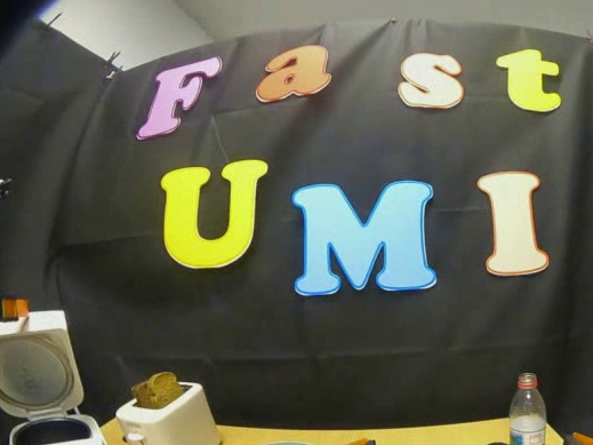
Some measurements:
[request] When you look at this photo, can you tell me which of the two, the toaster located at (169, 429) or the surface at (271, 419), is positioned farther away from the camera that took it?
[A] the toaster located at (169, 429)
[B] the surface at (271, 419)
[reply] B
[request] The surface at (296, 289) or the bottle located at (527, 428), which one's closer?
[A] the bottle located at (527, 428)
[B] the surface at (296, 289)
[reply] A
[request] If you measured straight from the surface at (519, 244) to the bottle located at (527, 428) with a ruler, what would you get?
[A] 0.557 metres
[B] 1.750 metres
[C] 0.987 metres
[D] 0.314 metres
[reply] A
